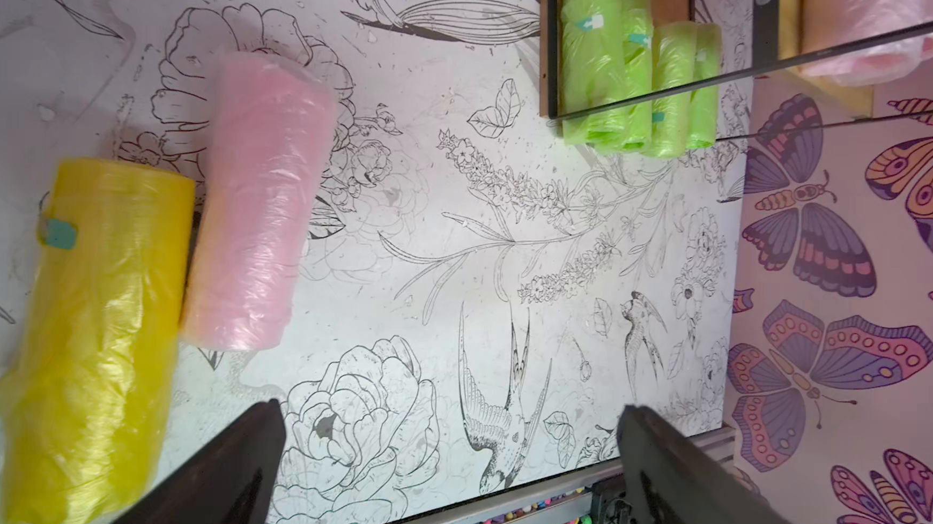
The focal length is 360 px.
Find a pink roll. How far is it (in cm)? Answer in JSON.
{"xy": [272, 127], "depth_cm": 18.1}
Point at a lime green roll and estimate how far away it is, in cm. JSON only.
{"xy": [676, 36], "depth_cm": 39.0}
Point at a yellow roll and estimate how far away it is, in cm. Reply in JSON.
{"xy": [82, 393], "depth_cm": 14.1}
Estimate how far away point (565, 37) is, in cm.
33.1
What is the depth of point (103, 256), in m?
0.145
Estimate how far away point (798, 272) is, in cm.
60.1
